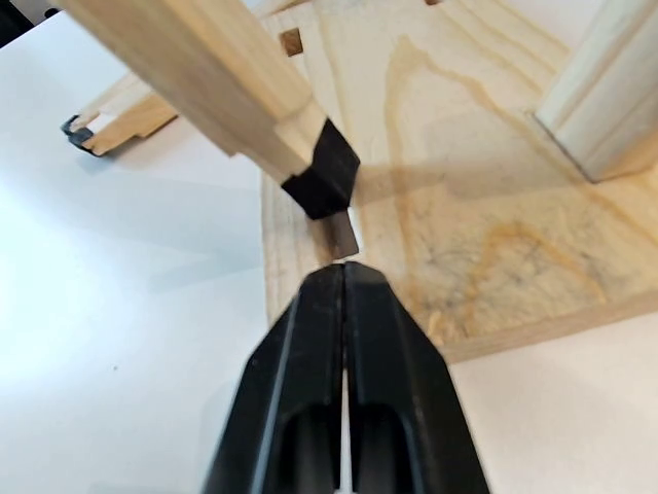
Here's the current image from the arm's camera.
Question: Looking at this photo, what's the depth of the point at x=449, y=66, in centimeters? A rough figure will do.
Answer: about 14 cm

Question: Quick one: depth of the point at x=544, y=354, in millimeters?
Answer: about 96 mm

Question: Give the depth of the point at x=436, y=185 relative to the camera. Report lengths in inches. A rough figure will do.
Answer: about 4 in

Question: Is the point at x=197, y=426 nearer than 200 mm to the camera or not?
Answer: yes

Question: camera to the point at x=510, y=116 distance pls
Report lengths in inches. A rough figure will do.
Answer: about 5 in

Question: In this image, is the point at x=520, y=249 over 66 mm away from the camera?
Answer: yes

